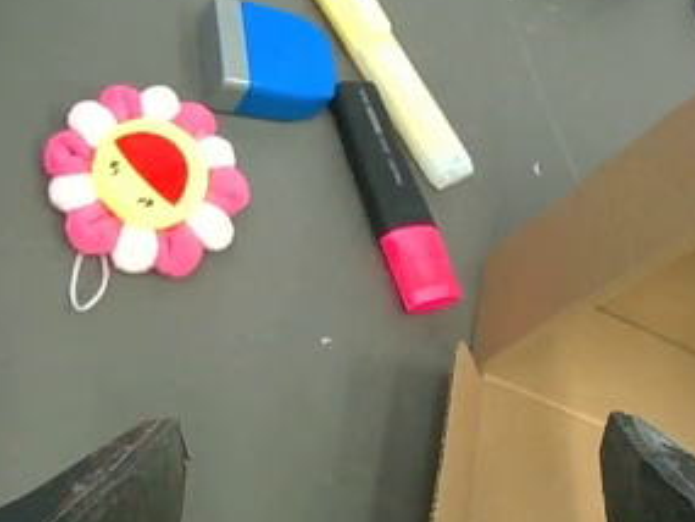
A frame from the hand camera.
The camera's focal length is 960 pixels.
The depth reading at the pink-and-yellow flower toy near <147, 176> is 34 centimeters.
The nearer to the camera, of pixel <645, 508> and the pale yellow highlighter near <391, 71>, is pixel <645, 508>.
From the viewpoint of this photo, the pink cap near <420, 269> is 38 centimeters away.
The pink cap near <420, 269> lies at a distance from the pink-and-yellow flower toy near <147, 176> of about 11 centimeters.
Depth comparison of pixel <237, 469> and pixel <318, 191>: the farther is pixel <318, 191>.
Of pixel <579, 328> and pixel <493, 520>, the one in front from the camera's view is pixel <493, 520>.
